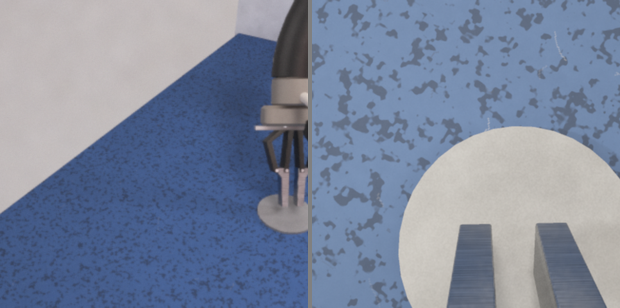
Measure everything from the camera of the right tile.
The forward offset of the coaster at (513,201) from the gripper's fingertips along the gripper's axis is 21 mm.
